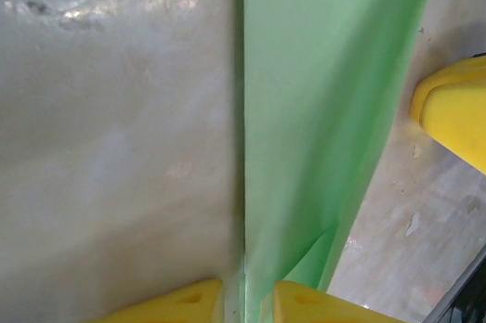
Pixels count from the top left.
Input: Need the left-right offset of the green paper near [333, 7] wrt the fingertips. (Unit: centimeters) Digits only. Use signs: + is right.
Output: 2.1
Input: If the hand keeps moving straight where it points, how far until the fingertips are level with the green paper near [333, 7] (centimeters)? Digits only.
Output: 3.0
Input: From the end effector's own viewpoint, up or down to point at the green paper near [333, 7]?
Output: up
